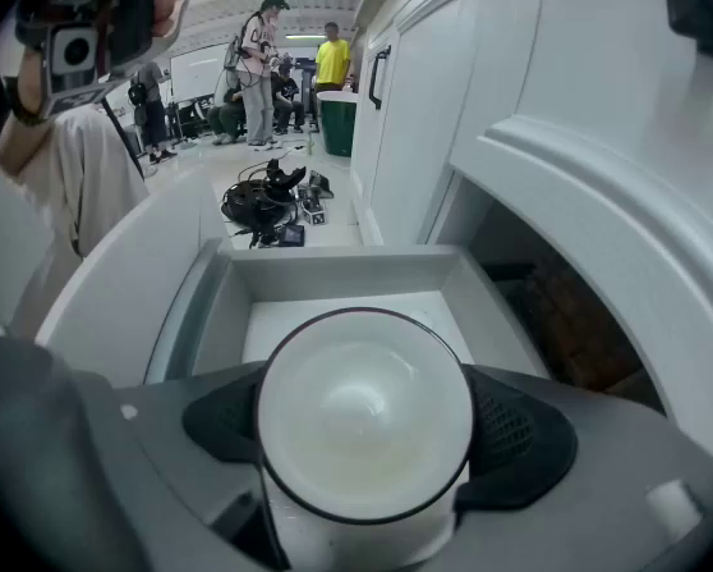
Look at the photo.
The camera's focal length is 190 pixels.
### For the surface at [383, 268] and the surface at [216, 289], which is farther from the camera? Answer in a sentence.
The farther one is the surface at [383, 268].

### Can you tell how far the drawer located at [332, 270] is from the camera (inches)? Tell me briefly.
Around 6.0 in.

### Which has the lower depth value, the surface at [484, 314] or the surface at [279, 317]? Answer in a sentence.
The surface at [484, 314] is in front.

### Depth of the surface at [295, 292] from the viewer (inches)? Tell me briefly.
About 6.6 in.

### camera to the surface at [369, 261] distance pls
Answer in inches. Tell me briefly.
Looks like 5.9 in.

